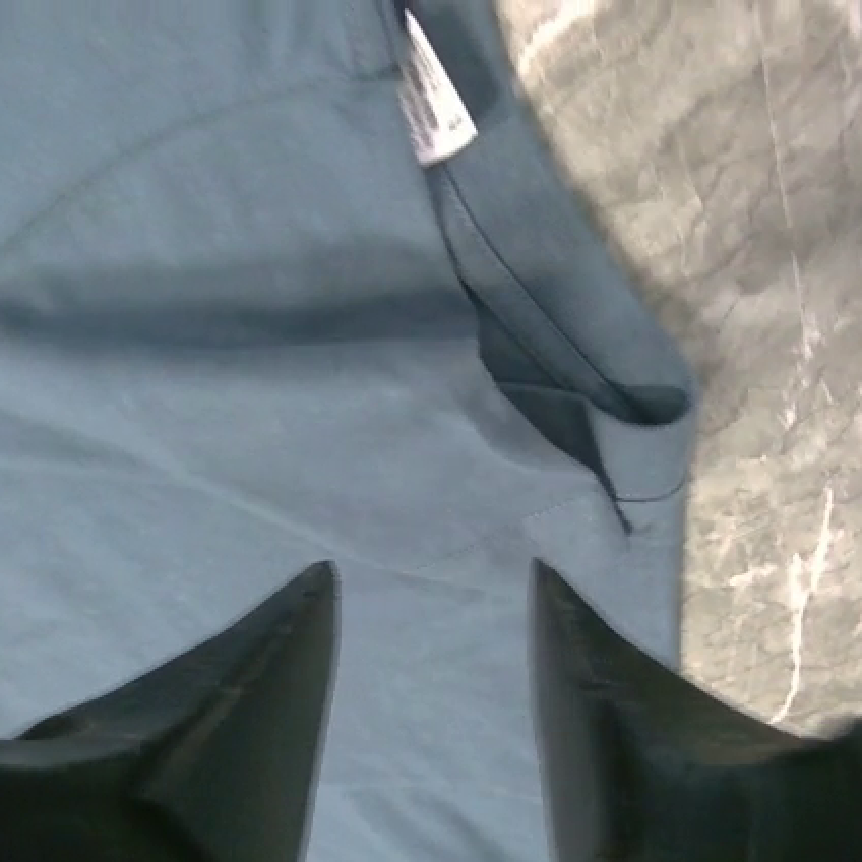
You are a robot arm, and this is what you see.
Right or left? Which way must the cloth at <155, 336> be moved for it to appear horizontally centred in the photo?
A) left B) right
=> B)
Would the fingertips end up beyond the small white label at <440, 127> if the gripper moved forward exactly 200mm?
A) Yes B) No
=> A)
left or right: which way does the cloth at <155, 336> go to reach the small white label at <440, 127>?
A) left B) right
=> B)
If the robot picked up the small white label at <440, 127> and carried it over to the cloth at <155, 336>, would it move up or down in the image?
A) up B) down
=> B)
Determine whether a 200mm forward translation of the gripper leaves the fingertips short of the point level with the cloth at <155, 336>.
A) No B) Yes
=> A)
